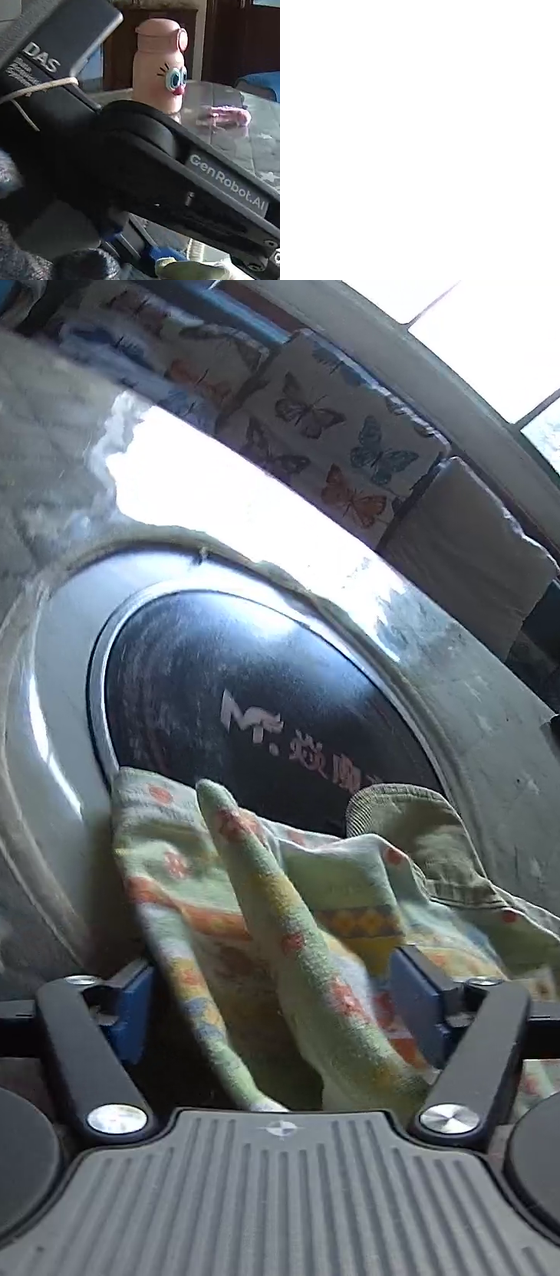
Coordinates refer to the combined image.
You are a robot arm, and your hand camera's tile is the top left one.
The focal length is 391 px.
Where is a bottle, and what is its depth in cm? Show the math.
Position in the image: (159, 70)
Endpoints: (133, 66), (186, 70)
Span in pixels = sqrt((186 - 133)^2 + (70 - 66)^2) = 53 px
Physical span ≈ 8.7 cm
Depth = focal length * physical span / span in pixels = 391 * 8.7 / 53 = 64.2 cm
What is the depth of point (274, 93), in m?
1.493
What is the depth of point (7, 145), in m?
0.149
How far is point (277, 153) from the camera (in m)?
0.519
